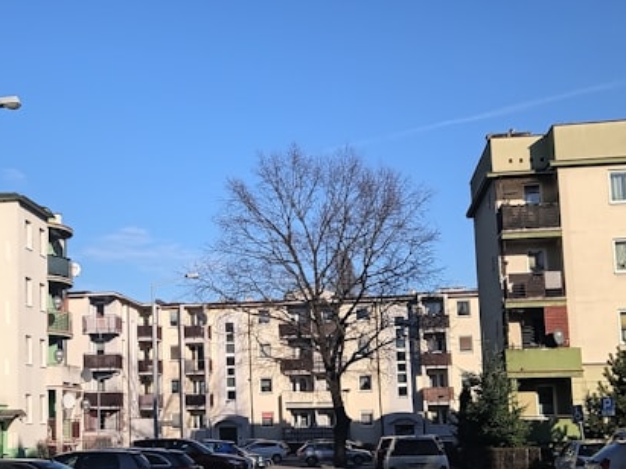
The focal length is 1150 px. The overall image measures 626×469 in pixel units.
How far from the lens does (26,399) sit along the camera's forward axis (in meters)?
54.1

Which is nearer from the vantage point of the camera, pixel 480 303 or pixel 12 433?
pixel 12 433

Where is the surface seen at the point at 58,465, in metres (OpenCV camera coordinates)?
(-4.31, 3.94, 19.07)

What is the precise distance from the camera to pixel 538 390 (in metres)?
54.1

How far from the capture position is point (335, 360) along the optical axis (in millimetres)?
58062

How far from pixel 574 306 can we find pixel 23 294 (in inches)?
1000

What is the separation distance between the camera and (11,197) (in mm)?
53679

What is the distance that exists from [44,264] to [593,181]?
26.8 metres

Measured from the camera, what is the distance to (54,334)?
193 feet

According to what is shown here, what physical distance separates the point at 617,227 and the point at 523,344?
685cm

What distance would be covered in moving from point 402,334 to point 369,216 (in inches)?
483

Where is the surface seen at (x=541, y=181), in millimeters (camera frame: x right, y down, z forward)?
(10357, -2395, 55085)

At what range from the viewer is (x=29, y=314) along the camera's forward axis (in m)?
55.6

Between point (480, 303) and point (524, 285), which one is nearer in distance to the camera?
point (524, 285)

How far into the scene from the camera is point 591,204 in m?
52.4

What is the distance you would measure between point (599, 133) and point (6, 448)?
29.9 meters

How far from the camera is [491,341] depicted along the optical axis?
197 feet

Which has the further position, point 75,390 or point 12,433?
point 75,390

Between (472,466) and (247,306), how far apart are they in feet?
47.7

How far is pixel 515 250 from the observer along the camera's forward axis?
54.9 meters

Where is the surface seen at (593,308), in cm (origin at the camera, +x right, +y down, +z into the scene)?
(1189, 321, 5163)
